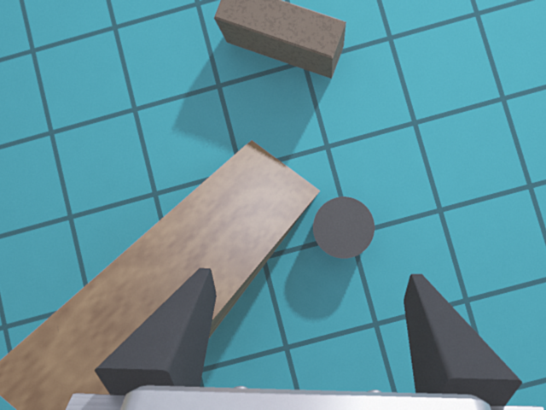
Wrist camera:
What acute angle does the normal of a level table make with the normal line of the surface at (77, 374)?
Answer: 34 deg
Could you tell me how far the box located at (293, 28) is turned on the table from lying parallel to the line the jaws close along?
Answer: 19 deg
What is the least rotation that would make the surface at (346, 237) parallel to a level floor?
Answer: 0 deg
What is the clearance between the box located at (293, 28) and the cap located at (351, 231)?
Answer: 6 cm
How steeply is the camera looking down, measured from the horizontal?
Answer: 82 deg
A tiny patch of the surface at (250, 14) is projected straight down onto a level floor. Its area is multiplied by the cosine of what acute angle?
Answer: 0 deg
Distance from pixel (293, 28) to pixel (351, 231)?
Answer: 10 cm
